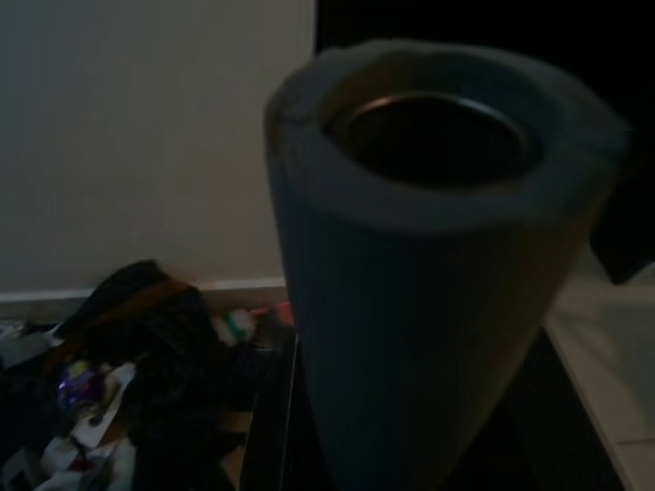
How far from the camera would you say the spot at column 106, row 312 is? Tell me briefly. Answer: Roughly 783 millimeters.
does the spot at column 248, row 300 sit closer to the lens than the spot at column 116, row 287 does
Return a boolean. Answer: False
depth of the spot at column 386, row 314
Answer in a sentence. Answer: It's roughly 49 millimeters from the lens.
How far away from the viewer does the spot at column 513, row 197 sit? Tell me briefly. Answer: Depth: 53 millimeters.
Is the spot at column 378, row 377 further away from the camera than the spot at column 253, row 29? Return a boolean. Answer: False
Distance of the spot at column 106, row 312 relative to the spot at column 513, row 197? Tell me briefly. Answer: Around 862 millimeters.
